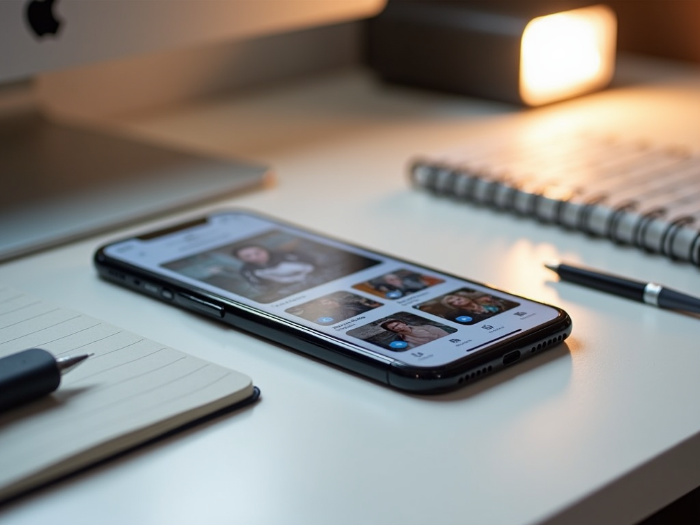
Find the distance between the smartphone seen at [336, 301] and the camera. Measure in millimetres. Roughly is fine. 418 mm
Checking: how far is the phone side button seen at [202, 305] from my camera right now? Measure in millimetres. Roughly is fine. 424 mm
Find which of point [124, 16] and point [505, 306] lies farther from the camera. point [124, 16]
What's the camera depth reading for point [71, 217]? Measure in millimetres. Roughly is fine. 501 mm
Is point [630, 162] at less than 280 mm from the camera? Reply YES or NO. NO
